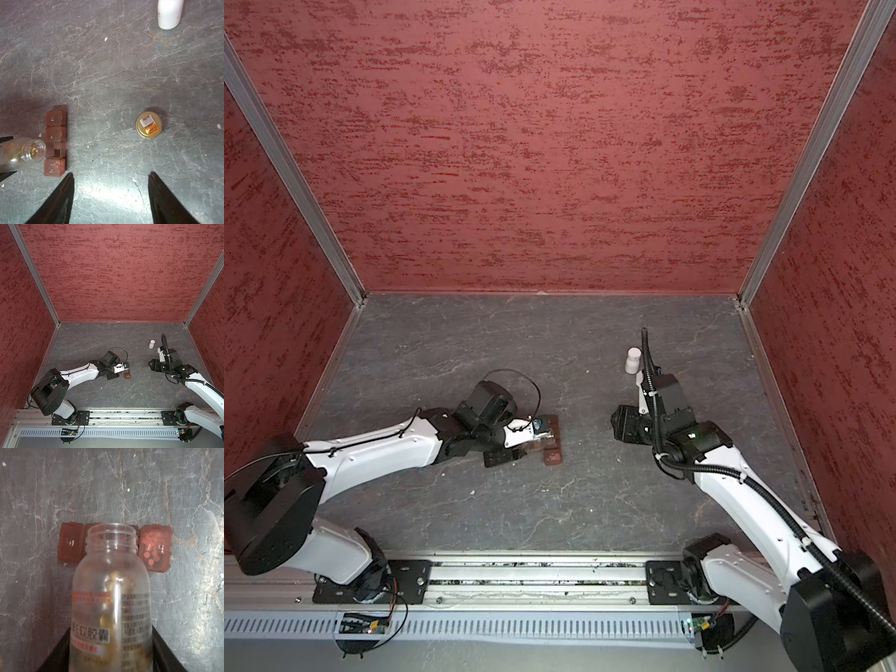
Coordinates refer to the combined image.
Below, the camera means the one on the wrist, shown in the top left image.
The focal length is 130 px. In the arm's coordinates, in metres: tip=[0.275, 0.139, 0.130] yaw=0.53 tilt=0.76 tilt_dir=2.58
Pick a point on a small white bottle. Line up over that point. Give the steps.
Small white bottle: at (169, 13)
Where the gripper would land: (138, 156)
Offset right in the image: about 0.062 m
Offset up in the image: about 0.192 m
Image right, in the arm's axes = (cos(yaw), sin(yaw)) = (cos(0.53), sin(0.53)) = (0.863, 0.506)
Image up, in the arm's axes = (-sin(yaw), cos(yaw)) = (-0.506, 0.863)
Move = offset right * image right + offset up * image up = 0.062 * (0.863, 0.506) + 0.192 * (-0.506, 0.863) = (-0.044, 0.197) m
New position = tip + move = (0.275, 0.139) + (-0.044, 0.197) = (0.231, 0.336) m
Length of the move = sqrt((-0.044)^2 + 0.197^2) = 0.202 m
Lined up to begin with (within 0.02 m)? 0.202 >= 0.02, so no
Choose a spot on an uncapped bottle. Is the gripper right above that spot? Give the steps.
Uncapped bottle: at (13, 155)
Where the gripper would land: (138, 156)
Offset right in the image: about -0.174 m
Offset up in the image: about 0.004 m
Image right, in the arm's axes = (cos(yaw), sin(yaw)) = (cos(0.53), sin(0.53)) = (0.863, 0.506)
Image up, in the arm's axes = (-sin(yaw), cos(yaw)) = (-0.506, 0.863)
Move = offset right * image right + offset up * image up = -0.174 * (0.863, 0.506) + 0.004 * (-0.506, 0.863) = (-0.152, -0.085) m
New position = tip + move = (0.275, 0.139) + (-0.152, -0.085) = (0.123, 0.054) m
Length of the move = sqrt((-0.152)^2 + (-0.085)^2) = 0.174 m
Lined up (within 0.02 m)? 0.174 >= 0.02, so no
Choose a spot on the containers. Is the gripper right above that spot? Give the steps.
Containers: at (55, 133)
Where the gripper would land: (138, 156)
Offset right in the image: about -0.150 m
Offset up in the image: about 0.035 m
Image right, in the arm's axes = (cos(yaw), sin(yaw)) = (cos(0.53), sin(0.53)) = (0.863, 0.506)
Image up, in the arm's axes = (-sin(yaw), cos(yaw)) = (-0.506, 0.863)
Move = offset right * image right + offset up * image up = -0.150 * (0.863, 0.506) + 0.035 * (-0.506, 0.863) = (-0.147, -0.046) m
New position = tip + move = (0.275, 0.139) + (-0.147, -0.046) = (0.128, 0.093) m
Length of the move = sqrt((-0.147)^2 + (-0.046)^2) = 0.154 m
Lined up (within 0.02 m)? 0.154 >= 0.02, so no
